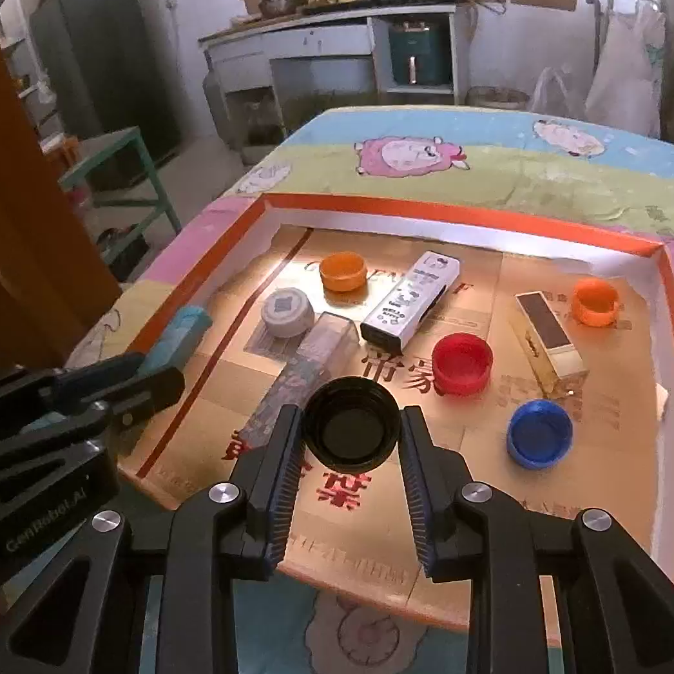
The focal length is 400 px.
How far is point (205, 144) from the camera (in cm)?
241.7
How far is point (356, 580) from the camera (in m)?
0.138
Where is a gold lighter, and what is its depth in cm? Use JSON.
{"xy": [546, 341], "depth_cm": 17.8}
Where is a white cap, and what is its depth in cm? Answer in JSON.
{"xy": [288, 310], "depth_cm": 22.7}
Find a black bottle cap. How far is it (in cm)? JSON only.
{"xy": [350, 430], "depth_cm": 11.8}
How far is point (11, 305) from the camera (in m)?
0.210
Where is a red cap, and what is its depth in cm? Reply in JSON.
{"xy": [462, 363], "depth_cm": 19.3}
